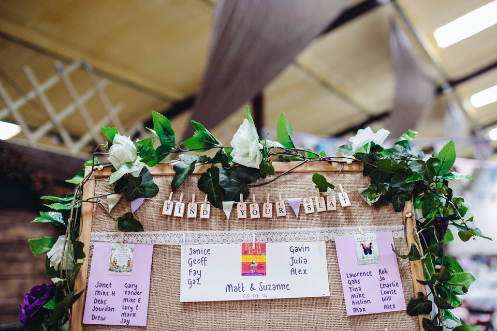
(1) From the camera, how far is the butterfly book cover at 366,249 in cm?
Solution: about 77.1 cm
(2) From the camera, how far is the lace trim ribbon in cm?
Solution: about 76.9 cm
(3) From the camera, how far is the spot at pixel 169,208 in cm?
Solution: about 77.6 cm
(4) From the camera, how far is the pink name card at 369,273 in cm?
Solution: about 75.9 cm
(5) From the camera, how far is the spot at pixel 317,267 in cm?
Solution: about 75.7 cm
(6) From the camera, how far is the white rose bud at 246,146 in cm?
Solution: about 73.4 cm
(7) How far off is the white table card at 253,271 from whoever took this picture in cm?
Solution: about 75.2 cm
